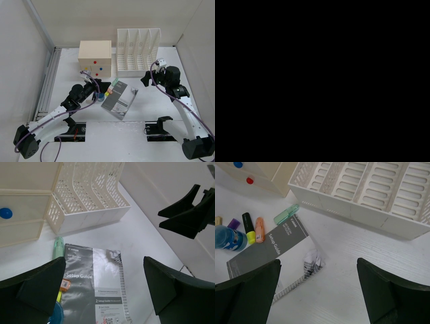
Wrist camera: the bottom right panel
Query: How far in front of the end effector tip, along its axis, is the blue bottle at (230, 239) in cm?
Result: 15.7 cm
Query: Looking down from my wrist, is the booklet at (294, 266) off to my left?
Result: yes
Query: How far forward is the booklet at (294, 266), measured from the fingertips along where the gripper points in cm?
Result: 10.6 cm
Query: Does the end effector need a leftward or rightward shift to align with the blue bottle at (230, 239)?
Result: left
